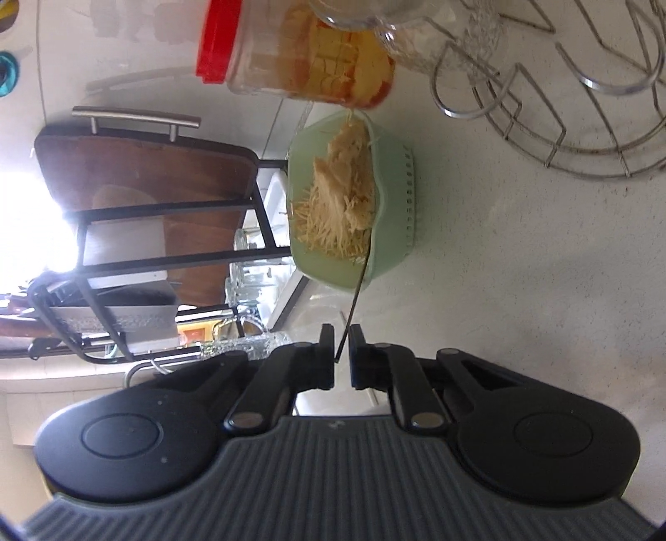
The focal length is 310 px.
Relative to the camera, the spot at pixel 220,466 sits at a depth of 4.3 cm.
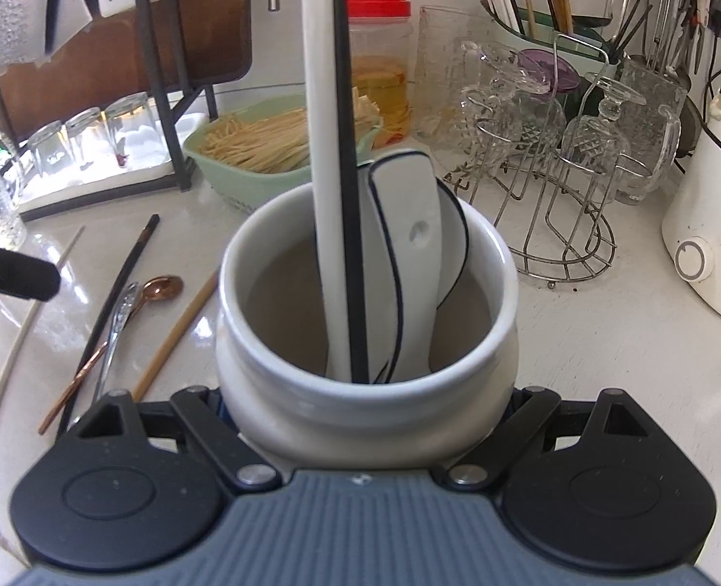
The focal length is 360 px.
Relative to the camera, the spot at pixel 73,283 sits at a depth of 24.1 cm.
